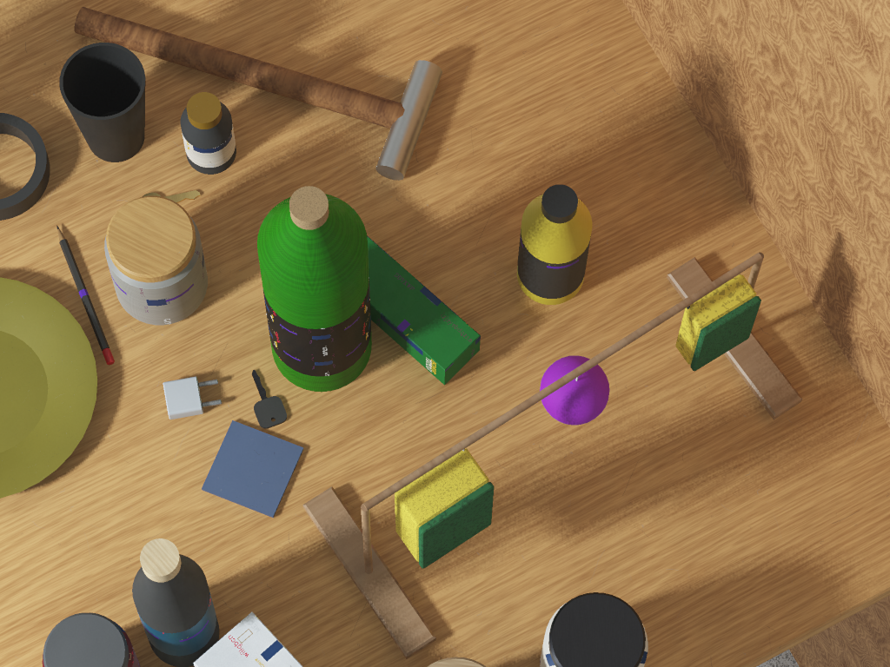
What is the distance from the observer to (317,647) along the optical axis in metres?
2.258

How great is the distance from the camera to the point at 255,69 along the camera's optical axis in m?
2.419

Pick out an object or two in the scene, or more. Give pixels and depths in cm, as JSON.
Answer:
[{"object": "sponge", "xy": [444, 508], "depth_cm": 211.5}, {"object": "ball", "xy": [575, 393], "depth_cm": 215.9}]

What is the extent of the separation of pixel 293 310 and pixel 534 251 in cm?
23.2

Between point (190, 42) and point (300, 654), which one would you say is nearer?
point (300, 654)

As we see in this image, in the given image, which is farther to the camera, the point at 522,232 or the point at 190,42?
the point at 190,42

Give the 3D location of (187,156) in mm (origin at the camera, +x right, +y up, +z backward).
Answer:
(-231, 159, -2406)

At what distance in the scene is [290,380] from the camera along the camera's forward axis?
2.338m

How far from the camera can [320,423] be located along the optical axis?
232.8 centimetres

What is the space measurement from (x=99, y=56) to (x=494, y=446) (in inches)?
19.10

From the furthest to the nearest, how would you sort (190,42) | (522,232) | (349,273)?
(190,42)
(522,232)
(349,273)

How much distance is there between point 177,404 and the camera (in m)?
2.317

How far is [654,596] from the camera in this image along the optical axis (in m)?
2.277

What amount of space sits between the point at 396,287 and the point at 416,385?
8.8cm

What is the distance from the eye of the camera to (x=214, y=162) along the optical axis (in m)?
2.388

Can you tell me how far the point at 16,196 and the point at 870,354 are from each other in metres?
0.760

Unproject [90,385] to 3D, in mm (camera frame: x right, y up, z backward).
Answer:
(-306, -45, -2321)

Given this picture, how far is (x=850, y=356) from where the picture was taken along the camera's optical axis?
2.342m
